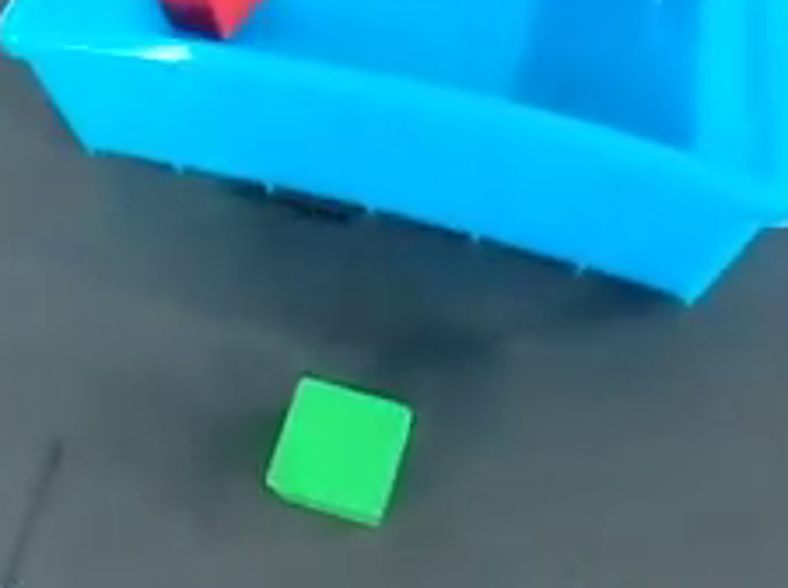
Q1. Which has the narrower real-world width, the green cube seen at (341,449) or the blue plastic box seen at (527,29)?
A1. green cube

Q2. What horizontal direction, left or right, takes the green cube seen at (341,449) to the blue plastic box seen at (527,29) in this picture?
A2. right

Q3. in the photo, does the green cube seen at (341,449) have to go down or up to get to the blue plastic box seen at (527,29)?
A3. up

